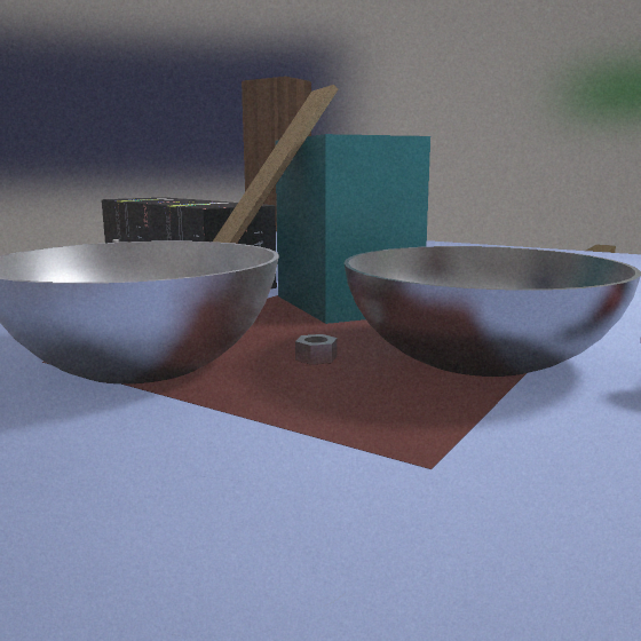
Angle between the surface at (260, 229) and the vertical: 0 degrees
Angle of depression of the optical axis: 14 degrees
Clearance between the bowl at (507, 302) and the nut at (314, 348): 0.9 inches
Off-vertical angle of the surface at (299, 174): 0 degrees
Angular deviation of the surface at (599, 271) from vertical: 10 degrees
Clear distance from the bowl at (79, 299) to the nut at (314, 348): 1.2 inches
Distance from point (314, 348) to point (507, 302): 5.3 inches
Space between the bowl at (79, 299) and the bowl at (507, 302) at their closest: 1.7 inches
